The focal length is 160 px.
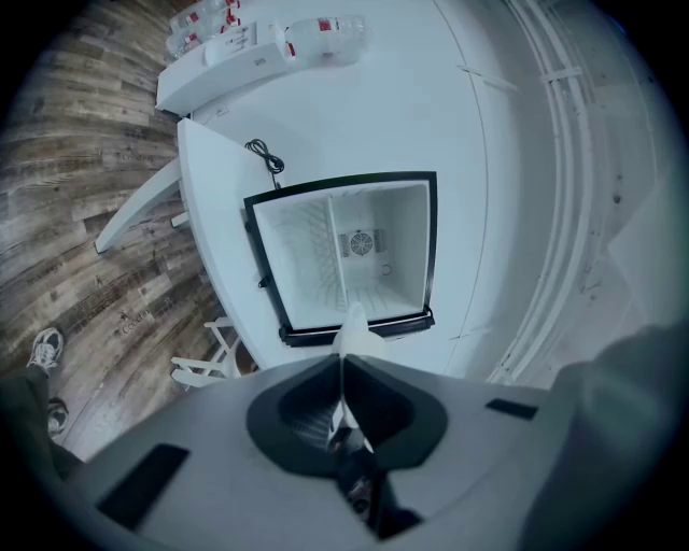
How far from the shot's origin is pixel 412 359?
5.173ft

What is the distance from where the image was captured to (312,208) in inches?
20.82

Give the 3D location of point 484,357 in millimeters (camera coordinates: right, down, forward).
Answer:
(2104, 1228, 1797)

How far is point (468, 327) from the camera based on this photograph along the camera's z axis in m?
1.463

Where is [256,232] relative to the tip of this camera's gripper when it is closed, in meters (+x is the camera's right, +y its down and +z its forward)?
(-0.216, -0.156, 0.250)

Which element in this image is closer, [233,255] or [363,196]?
[233,255]

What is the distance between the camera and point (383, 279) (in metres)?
0.650

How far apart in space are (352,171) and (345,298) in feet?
2.391

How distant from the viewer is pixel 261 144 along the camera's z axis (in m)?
0.483

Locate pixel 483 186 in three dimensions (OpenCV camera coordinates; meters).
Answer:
(1.042, -0.657, 0.889)

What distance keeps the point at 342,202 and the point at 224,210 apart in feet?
1.192

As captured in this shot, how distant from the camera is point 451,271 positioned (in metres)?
1.158

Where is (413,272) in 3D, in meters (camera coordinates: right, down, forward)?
(0.222, -0.008, 0.484)

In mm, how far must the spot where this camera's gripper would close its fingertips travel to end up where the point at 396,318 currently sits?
408

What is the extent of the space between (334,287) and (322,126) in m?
0.866

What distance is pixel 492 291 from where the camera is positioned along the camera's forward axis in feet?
4.229

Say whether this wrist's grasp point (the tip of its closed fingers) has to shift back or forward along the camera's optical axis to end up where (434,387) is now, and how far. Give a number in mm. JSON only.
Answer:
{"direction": "back", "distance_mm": 53}

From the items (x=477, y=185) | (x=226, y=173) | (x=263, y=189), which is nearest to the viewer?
(x=226, y=173)

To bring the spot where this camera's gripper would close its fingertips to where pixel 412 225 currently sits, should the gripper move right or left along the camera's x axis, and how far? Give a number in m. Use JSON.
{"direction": "right", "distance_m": 0.191}

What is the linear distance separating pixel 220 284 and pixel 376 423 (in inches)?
13.19

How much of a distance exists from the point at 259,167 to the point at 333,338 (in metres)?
0.612

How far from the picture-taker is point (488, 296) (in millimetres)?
1311

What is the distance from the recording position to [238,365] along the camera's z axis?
23.93 inches

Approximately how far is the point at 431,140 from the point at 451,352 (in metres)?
2.086

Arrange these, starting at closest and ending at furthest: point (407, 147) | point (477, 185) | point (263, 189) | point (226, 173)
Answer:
1. point (226, 173)
2. point (263, 189)
3. point (407, 147)
4. point (477, 185)

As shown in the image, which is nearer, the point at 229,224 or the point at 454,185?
the point at 229,224

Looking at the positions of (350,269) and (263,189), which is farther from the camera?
(350,269)
